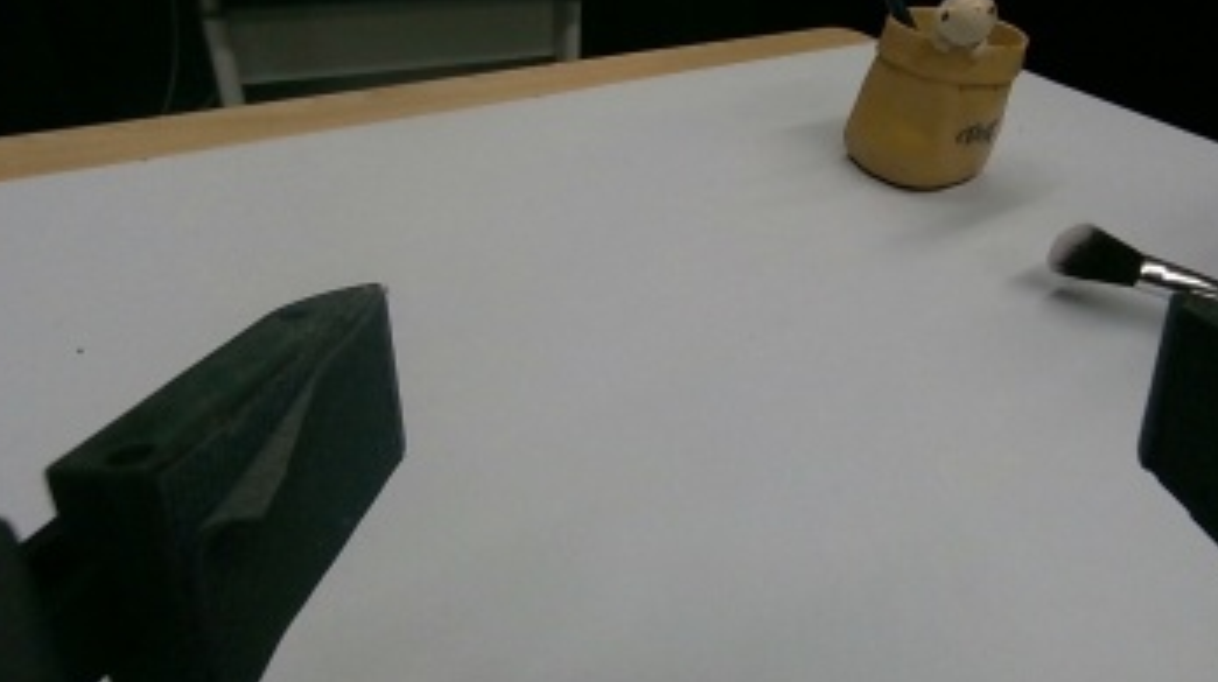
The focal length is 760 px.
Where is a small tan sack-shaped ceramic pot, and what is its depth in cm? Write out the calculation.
Pixel: (922, 131)
Endpoints: (865, 73), (1000, 121)
Apparent size = √((1000 - 865)² + (121 - 73)²) = 143 px
Physical size ≈ 7.4 cm
Distance = focal length · physical size / apparent size = 760 · 7.4 / 143 = 39.3 cm
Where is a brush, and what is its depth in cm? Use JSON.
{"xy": [901, 15], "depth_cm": 38.7}
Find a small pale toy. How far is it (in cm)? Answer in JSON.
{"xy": [967, 8], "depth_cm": 34.6}
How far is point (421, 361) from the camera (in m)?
0.25
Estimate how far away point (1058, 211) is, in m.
0.40
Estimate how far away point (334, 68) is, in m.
1.62
